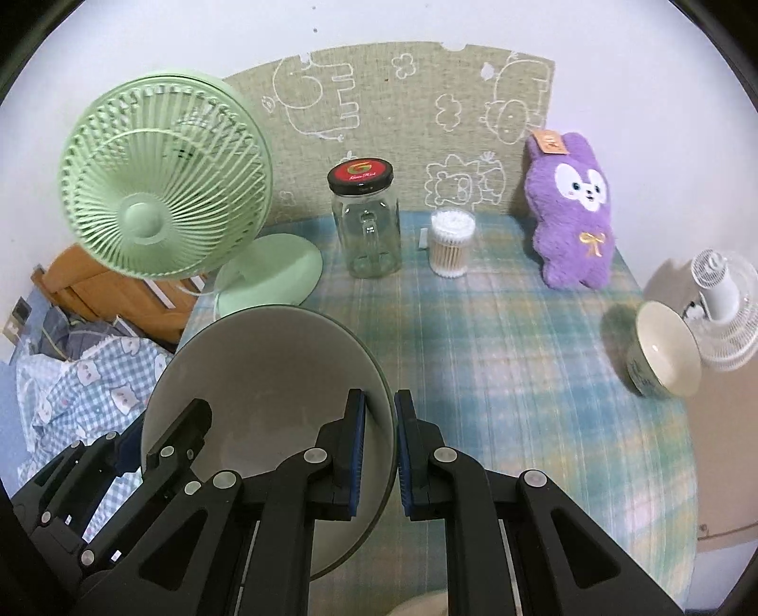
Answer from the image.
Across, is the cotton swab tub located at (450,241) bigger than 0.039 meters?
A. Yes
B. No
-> A. Yes
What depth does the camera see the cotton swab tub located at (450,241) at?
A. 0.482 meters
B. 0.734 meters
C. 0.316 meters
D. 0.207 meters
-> C. 0.316 meters
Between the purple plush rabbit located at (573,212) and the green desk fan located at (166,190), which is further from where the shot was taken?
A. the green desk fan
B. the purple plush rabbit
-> B. the purple plush rabbit
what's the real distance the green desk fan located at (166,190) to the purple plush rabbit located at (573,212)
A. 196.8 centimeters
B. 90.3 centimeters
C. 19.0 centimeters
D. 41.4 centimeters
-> D. 41.4 centimeters
